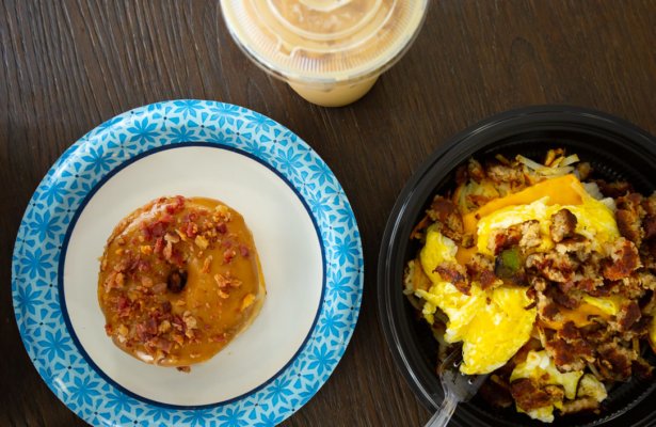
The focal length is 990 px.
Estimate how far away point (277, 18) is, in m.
0.513
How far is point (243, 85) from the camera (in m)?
0.603
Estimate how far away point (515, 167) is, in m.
0.575
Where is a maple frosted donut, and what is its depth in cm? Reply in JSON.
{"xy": [179, 281], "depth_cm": 57.6}
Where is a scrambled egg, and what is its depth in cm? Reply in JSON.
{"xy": [476, 312], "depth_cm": 55.4}
